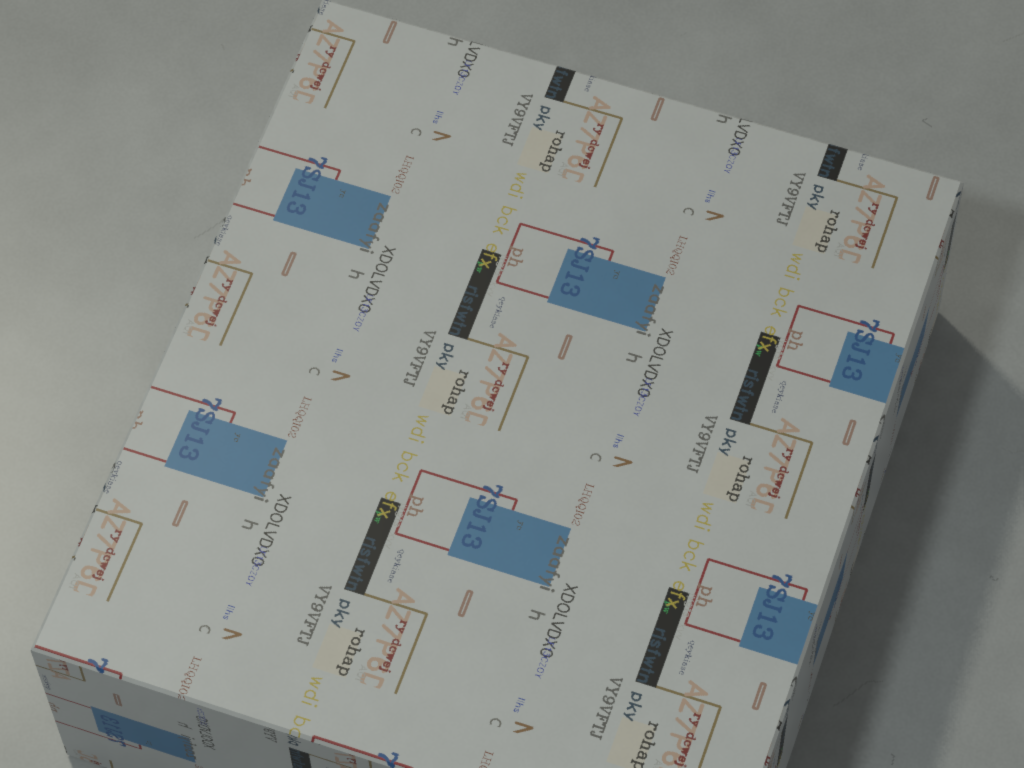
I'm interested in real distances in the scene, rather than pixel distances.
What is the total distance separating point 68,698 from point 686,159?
189mm

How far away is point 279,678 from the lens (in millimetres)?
745

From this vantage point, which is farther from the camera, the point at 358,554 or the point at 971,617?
the point at 971,617

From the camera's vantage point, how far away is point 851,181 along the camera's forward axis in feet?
2.628

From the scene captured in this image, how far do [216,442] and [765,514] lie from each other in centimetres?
12.4

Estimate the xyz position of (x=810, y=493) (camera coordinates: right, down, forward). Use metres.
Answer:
(0.066, 0.024, 0.764)

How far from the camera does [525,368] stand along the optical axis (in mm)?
780

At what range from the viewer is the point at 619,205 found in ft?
2.622

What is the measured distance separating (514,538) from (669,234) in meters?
0.085

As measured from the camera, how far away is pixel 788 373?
77.8cm

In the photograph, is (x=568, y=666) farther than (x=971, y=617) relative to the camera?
No

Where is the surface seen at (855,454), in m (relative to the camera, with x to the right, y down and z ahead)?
(0.077, 0.016, 0.768)

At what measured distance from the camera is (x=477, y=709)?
74.1cm

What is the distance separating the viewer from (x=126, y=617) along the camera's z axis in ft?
2.469

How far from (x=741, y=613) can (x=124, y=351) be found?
7.43 inches

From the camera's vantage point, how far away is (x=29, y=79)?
89.3 centimetres

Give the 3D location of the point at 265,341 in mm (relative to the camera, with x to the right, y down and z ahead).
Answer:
(-56, -10, 784)

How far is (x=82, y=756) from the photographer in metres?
0.802

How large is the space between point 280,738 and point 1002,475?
200mm

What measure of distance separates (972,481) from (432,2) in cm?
19.3
